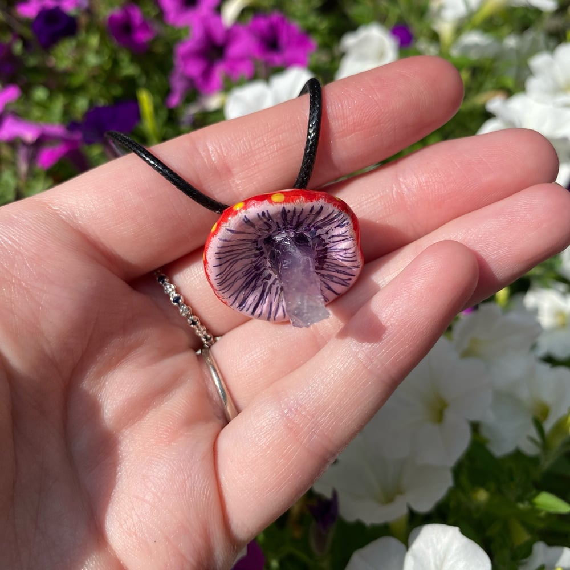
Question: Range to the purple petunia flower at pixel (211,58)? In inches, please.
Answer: Roughly 16.0 inches

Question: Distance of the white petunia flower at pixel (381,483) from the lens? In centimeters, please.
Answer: Roughly 27.8 centimeters

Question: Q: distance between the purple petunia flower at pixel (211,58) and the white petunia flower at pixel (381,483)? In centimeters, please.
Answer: Roughly 22.0 centimeters

